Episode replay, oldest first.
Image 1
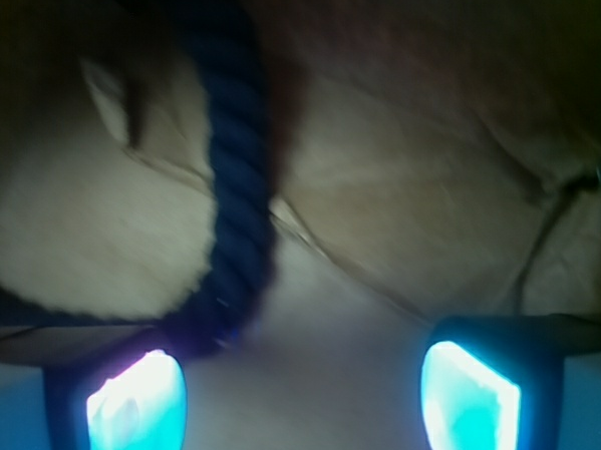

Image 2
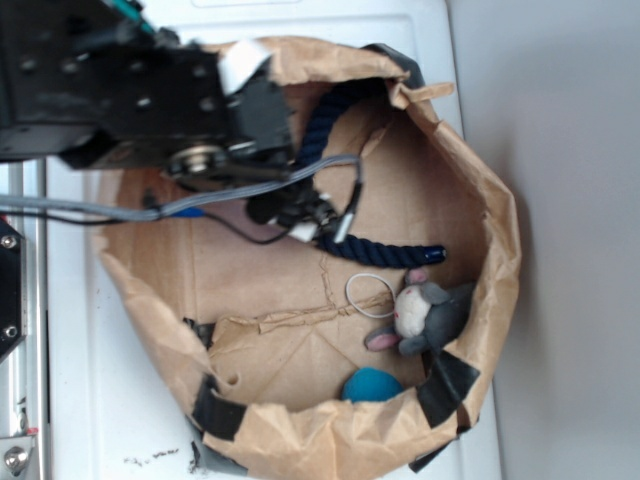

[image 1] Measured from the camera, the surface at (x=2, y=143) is 10 centimetres away.
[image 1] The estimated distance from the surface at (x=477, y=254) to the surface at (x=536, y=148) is 4 centimetres.
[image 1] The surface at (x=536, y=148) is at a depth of 10 centimetres.
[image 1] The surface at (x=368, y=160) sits 11 centimetres from the camera.
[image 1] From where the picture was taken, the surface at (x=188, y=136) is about 10 centimetres away.
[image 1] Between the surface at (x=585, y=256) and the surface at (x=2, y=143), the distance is 20 centimetres.
